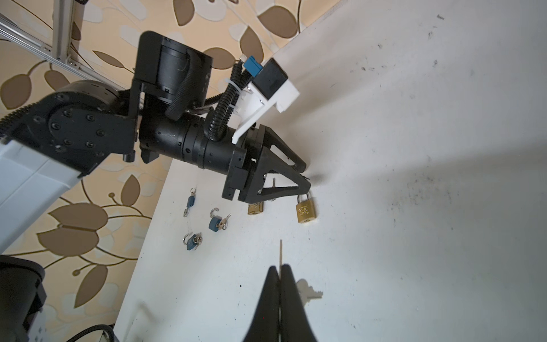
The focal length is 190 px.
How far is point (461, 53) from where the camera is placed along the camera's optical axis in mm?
212

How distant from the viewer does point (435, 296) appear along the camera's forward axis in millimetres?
158

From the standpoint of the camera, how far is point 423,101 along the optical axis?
0.220 m

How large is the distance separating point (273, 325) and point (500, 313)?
0.180 metres

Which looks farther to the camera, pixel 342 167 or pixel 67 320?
pixel 67 320

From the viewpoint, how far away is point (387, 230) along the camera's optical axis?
0.647ft

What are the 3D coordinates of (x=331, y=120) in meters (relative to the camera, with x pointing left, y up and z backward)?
(-0.080, 0.066, -0.301)

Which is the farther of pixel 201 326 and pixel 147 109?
pixel 201 326

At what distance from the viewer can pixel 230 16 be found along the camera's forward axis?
19.34 inches

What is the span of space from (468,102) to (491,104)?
1.7 centimetres

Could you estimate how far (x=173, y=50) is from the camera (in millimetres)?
186

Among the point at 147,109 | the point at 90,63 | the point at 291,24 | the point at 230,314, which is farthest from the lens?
the point at 90,63

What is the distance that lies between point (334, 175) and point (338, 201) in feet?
0.118

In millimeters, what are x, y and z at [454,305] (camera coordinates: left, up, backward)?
(-136, -102, -149)

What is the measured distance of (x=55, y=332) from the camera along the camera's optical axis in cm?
54.2

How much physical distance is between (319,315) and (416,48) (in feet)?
1.084

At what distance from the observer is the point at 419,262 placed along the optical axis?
172 mm

